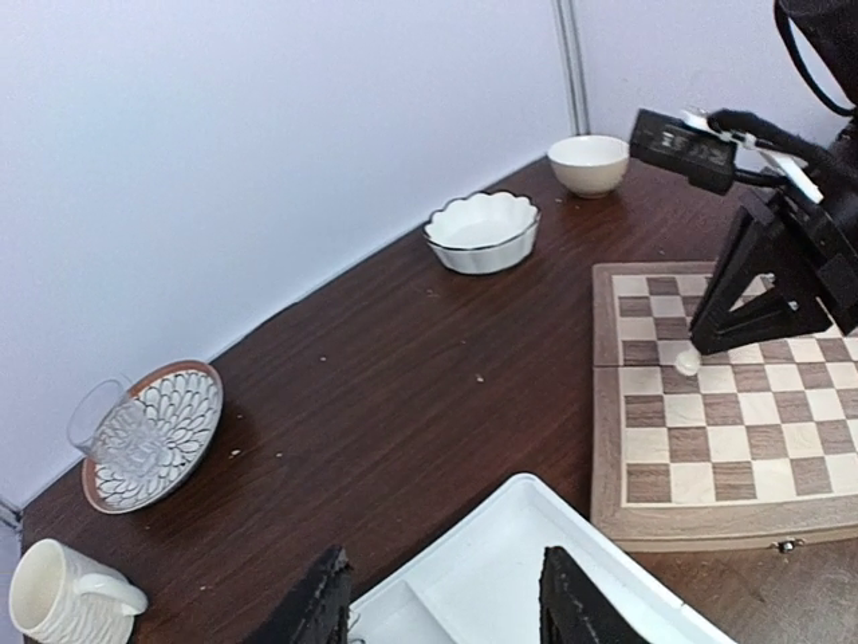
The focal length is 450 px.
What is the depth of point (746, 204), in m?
0.20
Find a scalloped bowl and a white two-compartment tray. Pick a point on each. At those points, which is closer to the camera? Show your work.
Scalloped bowl: pixel (484, 231), depth ≈ 57.0 cm
White two-compartment tray: pixel (469, 591), depth ≈ 26.5 cm
Comparison: 26.5 < 57.0
Answer: white two-compartment tray
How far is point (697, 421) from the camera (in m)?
0.29
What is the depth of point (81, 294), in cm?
41.9
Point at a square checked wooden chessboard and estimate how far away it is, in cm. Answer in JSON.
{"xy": [733, 455], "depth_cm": 25.9}
